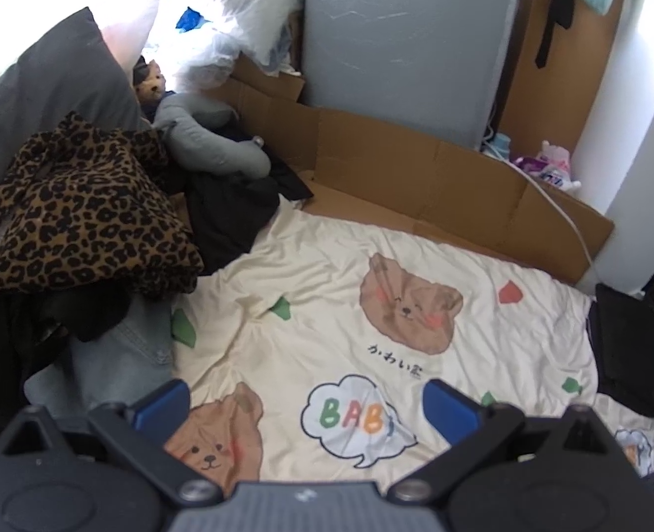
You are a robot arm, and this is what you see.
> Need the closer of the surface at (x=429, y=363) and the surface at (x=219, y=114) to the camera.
The surface at (x=429, y=363) is the nearer one.
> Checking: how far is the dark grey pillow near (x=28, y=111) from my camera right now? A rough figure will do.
It's roughly 42 cm from the lens.
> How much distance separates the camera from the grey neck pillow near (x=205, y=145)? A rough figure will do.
Estimated at 67 cm.
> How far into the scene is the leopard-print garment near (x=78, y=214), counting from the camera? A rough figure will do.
41 cm.
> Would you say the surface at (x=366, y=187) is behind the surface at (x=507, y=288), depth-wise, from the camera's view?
yes
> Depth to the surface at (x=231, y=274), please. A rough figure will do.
The depth is 66 cm.
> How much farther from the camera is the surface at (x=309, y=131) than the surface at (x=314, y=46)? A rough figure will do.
The gap is 13 cm.
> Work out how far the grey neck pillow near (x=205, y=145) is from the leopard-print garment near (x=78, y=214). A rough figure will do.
Straight line: 33 cm.
